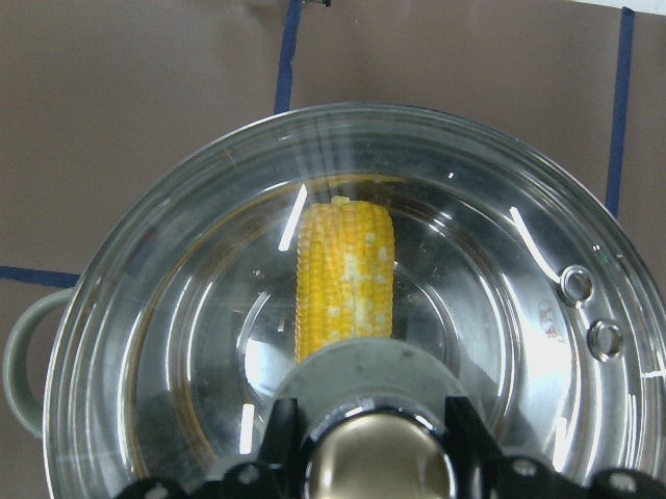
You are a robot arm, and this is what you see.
Q1. Looking at this photo, what's the depth of the spot at pixel 307,480?
[a] 91 millimeters [b] 129 millimeters
A1. b

Q2. Which is the more distant of the spot at pixel 20,81 and the spot at pixel 145,402?
[a] the spot at pixel 145,402 [b] the spot at pixel 20,81
A2. b

Q3. what is distance of the spot at pixel 136,395 to the camera
[a] 212 millimeters [b] 89 millimeters [c] 137 millimeters
A3. a

Q4. So how far away from us is the spot at pixel 486,42 in this picture?
[a] 347 millimeters [b] 84 millimeters [c] 170 millimeters [d] 707 millimeters
A4. a

Q5. Does the camera see the spot at pixel 132,26 at a greater distance than the spot at pixel 344,106?
[a] Yes [b] No
A5. a

Q6. Distance from the spot at pixel 486,42 to the spot at pixel 307,480?
[a] 1436 millimeters [b] 683 millimeters [c] 325 millimeters
A6. c

